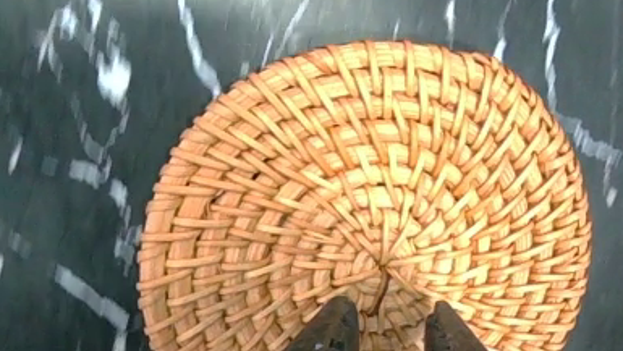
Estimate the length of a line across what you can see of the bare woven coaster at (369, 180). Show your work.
Actual span ≈ 9.6 cm
Edges: (168, 163), (573, 323)
Span in the image = √((573 − 168)² + (323 − 163)²) = 435 px
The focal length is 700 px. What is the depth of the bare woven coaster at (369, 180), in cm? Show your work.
Distance from the camera = focal length × actual span / span in the image = 700 × 9.6 / 435 = 15.4 cm
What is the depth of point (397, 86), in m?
0.14
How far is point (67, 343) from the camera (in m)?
0.14
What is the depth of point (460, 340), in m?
0.12
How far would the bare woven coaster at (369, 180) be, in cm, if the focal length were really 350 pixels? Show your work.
Distance from the camera = focal length × actual span / span in the image = 350 × 9.6 / 435 = 7.7 cm
